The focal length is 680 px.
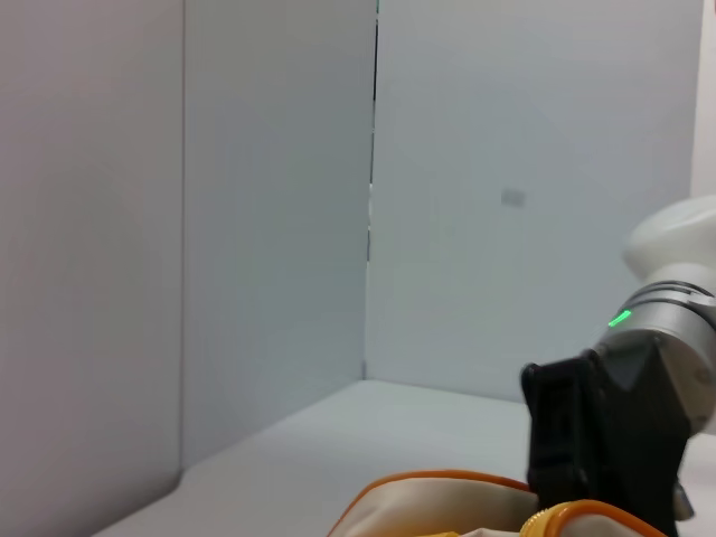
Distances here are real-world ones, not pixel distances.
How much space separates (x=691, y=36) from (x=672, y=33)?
0.021 meters

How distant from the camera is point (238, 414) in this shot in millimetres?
697

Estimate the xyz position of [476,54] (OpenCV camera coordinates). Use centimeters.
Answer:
(16.6, -28.8, 90.8)

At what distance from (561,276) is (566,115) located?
0.669 feet

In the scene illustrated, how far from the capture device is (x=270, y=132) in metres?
0.718

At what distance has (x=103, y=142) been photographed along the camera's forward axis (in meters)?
0.505

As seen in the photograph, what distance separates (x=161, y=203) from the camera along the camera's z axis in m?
0.568

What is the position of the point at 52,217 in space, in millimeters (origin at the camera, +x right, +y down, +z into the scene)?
(-203, -37, 467)

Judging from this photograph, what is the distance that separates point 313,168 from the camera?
81.3cm

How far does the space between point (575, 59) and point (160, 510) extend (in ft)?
2.297

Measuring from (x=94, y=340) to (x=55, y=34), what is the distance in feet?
0.709

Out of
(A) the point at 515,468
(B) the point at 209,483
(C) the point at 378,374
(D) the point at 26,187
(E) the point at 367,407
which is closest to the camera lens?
(D) the point at 26,187

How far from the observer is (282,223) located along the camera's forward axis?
2.475 ft

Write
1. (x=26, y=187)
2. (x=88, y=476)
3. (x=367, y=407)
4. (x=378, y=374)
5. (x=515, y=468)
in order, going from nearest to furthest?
(x=26, y=187) < (x=88, y=476) < (x=515, y=468) < (x=367, y=407) < (x=378, y=374)

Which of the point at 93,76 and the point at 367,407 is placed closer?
the point at 93,76

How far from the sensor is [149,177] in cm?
55.1

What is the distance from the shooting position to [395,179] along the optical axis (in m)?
0.964

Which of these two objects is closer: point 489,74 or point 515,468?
point 515,468

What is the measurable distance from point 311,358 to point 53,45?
0.483 meters

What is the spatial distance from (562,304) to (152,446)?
54.1 cm

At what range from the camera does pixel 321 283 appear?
852 millimetres

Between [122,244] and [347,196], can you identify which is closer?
[122,244]

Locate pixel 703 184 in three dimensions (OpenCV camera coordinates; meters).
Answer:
(0.420, -0.104, 0.821)
